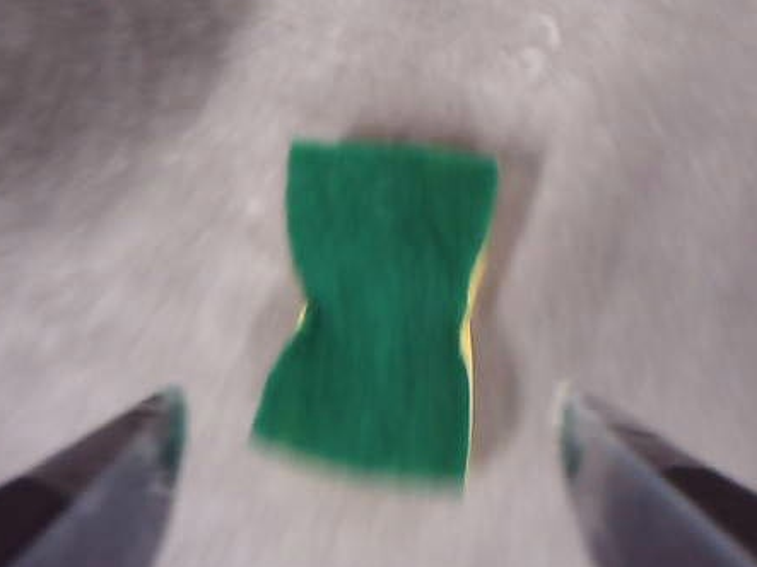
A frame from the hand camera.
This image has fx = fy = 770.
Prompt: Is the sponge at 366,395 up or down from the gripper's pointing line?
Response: down

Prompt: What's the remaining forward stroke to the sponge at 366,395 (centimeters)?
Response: 10 cm

